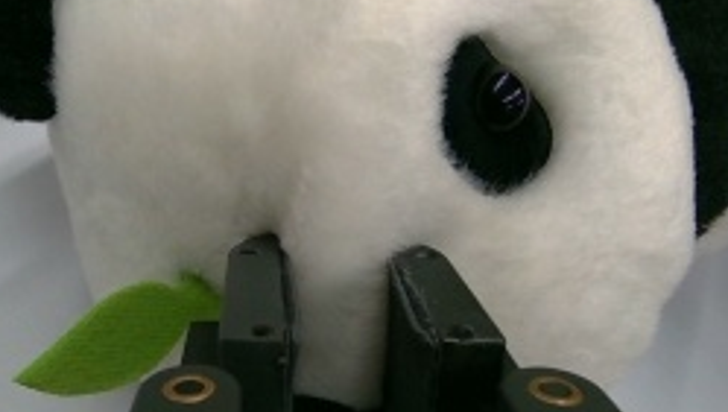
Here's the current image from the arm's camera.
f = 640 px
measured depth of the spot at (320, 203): 10.0 centimetres
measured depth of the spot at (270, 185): 11.1 centimetres
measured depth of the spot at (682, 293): 29.3 centimetres
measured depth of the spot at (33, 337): 13.7 centimetres
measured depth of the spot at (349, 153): 11.8 centimetres
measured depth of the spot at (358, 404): 10.7 centimetres
